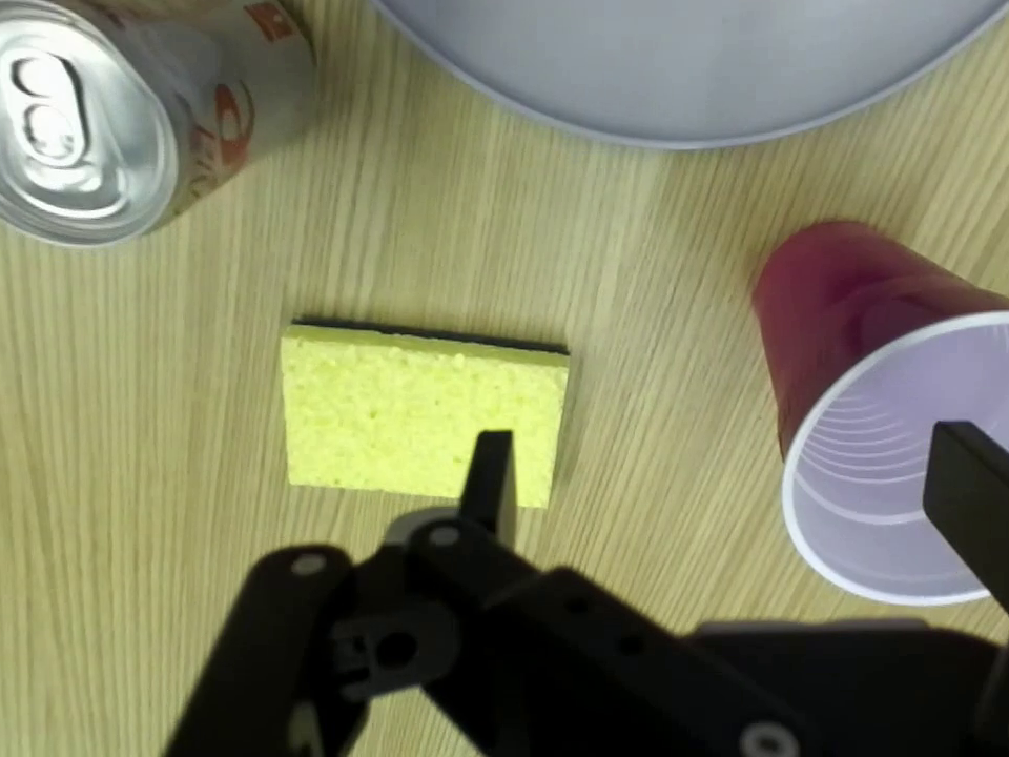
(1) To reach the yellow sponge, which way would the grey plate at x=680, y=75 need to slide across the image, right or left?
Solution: left
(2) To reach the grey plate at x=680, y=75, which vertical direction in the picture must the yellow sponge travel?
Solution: up
